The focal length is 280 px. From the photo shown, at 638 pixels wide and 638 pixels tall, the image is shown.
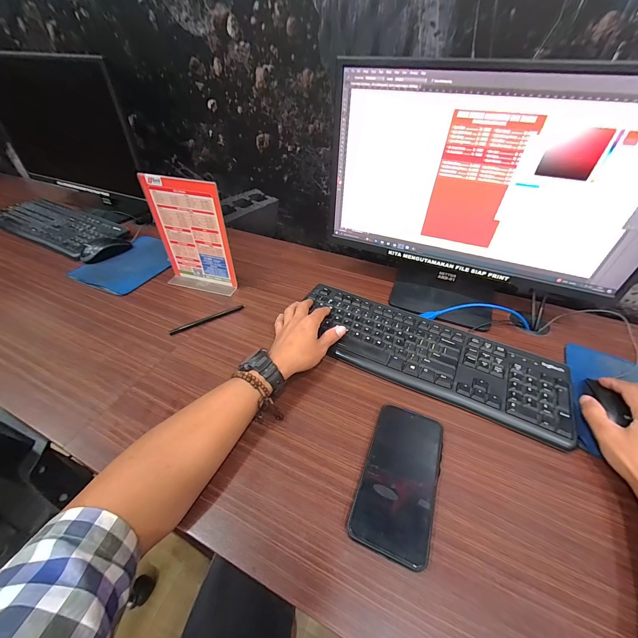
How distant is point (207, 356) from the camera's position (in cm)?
46.5

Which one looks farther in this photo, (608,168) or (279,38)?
(279,38)

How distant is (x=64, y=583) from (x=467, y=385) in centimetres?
45.3

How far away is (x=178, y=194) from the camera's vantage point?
0.495m

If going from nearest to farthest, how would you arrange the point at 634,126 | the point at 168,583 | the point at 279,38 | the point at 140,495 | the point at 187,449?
the point at 140,495, the point at 187,449, the point at 634,126, the point at 279,38, the point at 168,583

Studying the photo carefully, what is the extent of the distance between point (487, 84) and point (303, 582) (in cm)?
61.3

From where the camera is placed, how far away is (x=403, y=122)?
1.430 ft

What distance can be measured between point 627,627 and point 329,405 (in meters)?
0.331

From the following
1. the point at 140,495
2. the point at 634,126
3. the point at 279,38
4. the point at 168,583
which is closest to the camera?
the point at 140,495

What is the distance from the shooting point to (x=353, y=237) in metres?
0.578

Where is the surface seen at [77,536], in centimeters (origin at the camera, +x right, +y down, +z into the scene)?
(-19.7, 17.7, 23.2)

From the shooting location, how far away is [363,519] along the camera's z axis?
0.293 meters

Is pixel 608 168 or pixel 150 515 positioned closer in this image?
pixel 150 515

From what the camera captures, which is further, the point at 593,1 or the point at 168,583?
the point at 168,583

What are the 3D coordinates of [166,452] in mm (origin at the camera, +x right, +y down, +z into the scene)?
(-152, 133, 283)

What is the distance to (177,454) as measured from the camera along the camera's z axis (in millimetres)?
287

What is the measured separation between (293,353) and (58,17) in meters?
1.060

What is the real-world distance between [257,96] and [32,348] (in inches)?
27.28

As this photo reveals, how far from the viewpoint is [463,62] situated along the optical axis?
443 millimetres

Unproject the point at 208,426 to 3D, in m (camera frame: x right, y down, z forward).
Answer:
(-0.121, 0.118, 0.312)

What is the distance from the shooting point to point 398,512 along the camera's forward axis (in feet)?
0.972

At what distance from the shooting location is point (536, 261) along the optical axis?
46.6 cm

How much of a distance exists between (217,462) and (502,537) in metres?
0.310
